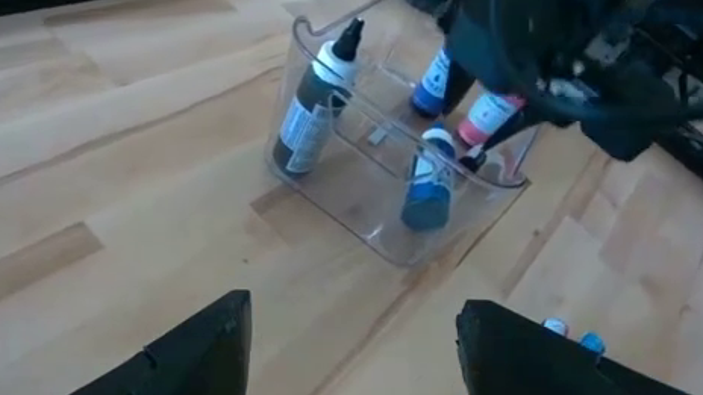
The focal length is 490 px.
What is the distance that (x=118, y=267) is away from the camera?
270 mm

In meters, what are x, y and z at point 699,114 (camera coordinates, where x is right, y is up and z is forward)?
(0.184, 0.044, 0.276)

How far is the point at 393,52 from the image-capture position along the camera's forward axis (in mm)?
523

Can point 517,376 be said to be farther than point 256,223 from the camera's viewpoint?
No

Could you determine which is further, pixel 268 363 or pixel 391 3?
pixel 391 3

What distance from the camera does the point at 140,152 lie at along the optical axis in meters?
0.325

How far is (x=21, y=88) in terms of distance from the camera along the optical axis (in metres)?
0.320

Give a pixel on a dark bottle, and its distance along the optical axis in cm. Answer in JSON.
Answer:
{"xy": [314, 103], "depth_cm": 32.1}

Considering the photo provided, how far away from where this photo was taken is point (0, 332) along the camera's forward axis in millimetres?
225

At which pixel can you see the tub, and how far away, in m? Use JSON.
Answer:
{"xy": [390, 232], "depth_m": 0.368}

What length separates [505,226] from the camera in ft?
1.393

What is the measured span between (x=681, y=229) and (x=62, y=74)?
0.595 metres

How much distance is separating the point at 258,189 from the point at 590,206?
33.2cm

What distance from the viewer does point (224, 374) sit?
0.078 meters

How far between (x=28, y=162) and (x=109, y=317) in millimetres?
117

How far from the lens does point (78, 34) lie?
0.370m

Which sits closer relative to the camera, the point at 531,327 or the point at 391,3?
the point at 531,327

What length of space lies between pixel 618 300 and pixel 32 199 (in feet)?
1.471

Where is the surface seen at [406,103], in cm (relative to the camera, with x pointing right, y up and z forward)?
(5.1, 8.8, 47.9)
